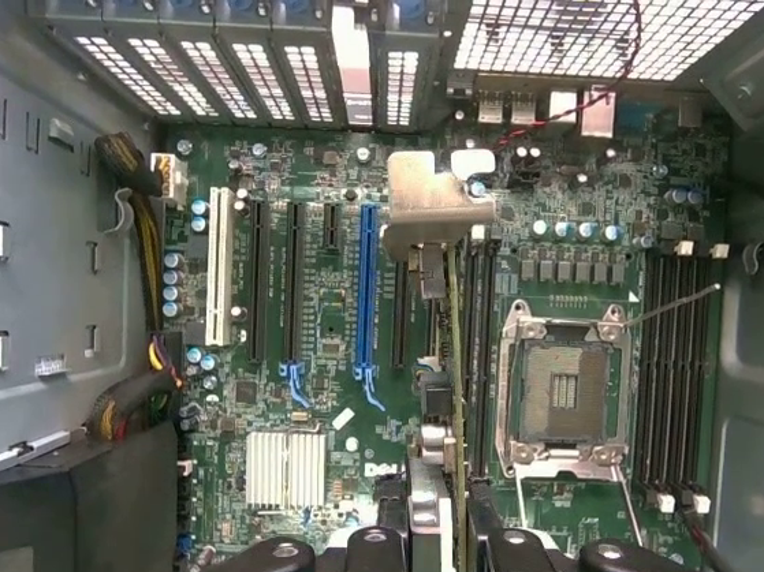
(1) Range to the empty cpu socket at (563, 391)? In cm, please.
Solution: ~31 cm
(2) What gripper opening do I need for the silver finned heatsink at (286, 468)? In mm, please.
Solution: ~44 mm
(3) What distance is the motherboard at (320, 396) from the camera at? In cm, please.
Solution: ~31 cm
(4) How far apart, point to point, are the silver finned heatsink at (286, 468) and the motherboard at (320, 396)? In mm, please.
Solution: ~45 mm
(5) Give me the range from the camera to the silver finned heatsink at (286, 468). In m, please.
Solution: ~0.30 m
